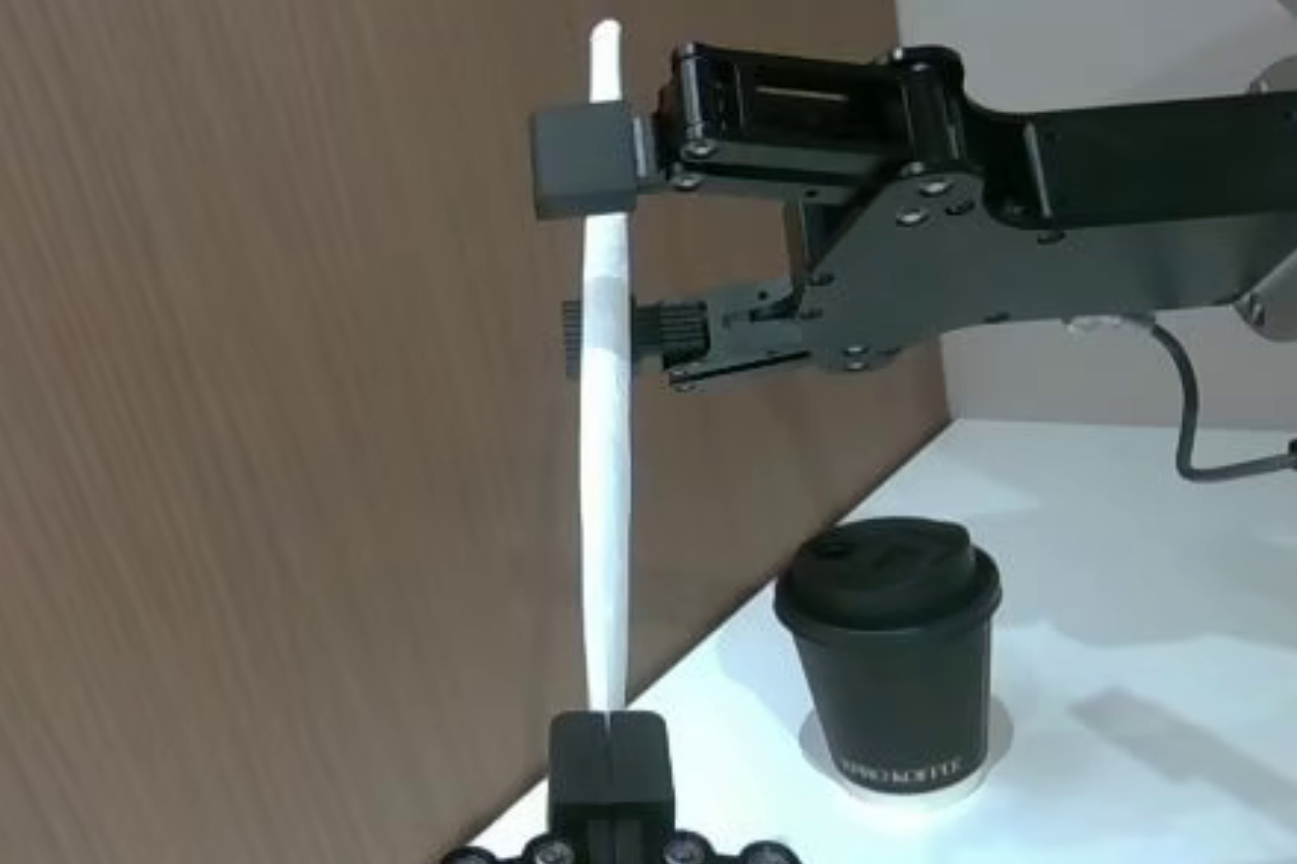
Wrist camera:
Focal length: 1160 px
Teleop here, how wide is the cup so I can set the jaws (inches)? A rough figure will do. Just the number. 3
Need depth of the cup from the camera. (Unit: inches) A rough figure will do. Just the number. 18
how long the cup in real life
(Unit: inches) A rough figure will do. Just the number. 5
